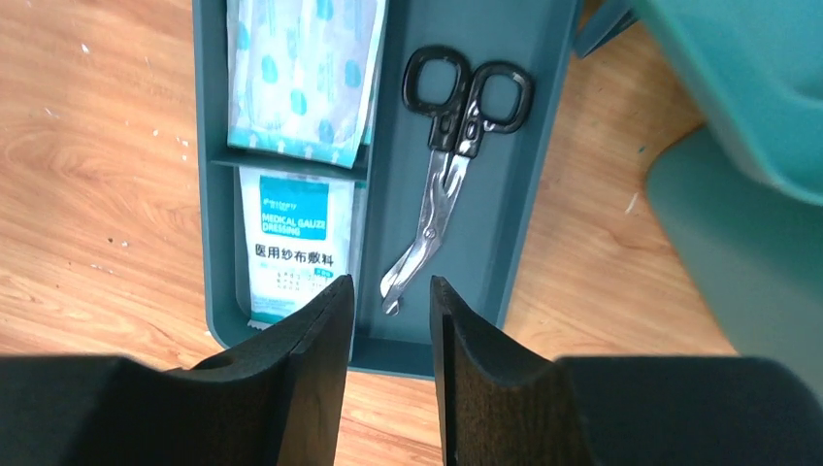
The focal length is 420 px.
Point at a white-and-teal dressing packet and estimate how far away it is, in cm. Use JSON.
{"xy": [307, 41], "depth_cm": 19.0}
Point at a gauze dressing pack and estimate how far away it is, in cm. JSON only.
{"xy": [295, 204], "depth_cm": 21.3}
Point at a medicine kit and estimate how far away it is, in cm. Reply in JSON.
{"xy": [395, 208], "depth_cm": 22.6}
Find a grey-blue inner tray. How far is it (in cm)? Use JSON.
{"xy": [498, 29], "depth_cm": 19.3}
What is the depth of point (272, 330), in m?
0.095
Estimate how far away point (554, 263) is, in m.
0.237
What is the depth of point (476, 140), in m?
0.207
